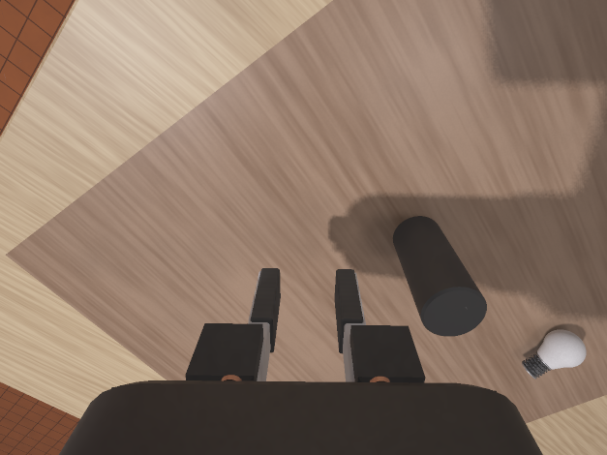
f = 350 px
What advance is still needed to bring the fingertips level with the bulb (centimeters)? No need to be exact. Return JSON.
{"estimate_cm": 3}
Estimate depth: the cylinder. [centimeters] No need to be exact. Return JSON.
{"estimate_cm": 14}
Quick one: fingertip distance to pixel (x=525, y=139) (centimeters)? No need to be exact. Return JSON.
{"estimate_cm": 12}
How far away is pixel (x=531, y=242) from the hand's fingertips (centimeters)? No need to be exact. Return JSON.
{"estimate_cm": 13}
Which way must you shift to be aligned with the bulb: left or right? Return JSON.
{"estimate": "right"}
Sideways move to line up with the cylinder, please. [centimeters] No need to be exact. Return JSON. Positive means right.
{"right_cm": 5}
